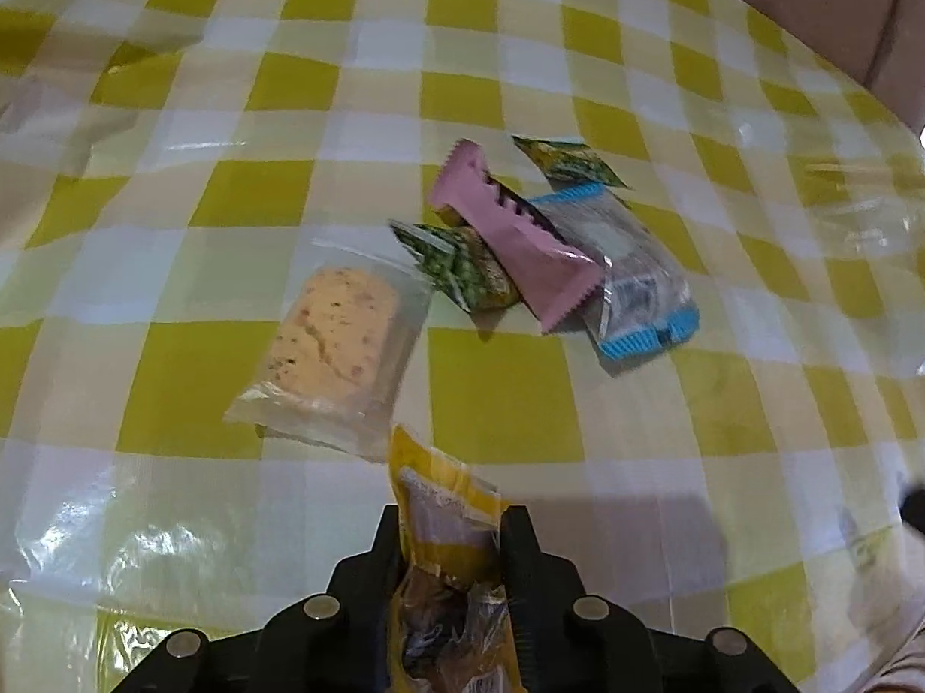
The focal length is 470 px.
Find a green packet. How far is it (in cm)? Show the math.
Location: (468, 266)
Opposite edges: (431, 283), (482, 241)
Size in the image = √((482 − 431)² + (283 − 241)²) = 66 px
Physical size ≈ 2.6 cm
Depth = focal length × physical size / size in the image = 470 × 2.6 / 66 = 18.5 cm
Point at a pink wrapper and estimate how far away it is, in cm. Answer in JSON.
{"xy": [521, 243], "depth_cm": 16.6}
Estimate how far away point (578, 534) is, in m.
0.146
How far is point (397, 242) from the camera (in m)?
0.192
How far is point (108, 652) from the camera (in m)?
0.097
